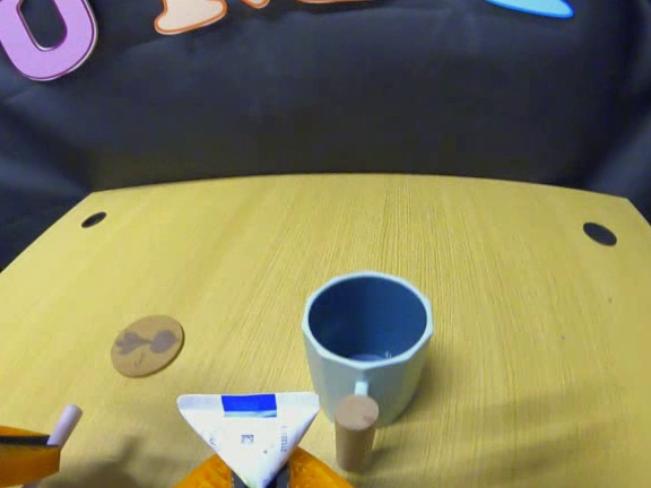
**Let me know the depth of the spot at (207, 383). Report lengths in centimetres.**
25 cm

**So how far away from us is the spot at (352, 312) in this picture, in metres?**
0.24 m

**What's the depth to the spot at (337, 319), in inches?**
9 in

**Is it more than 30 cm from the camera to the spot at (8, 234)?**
yes

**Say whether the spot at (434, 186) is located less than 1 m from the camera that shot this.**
yes

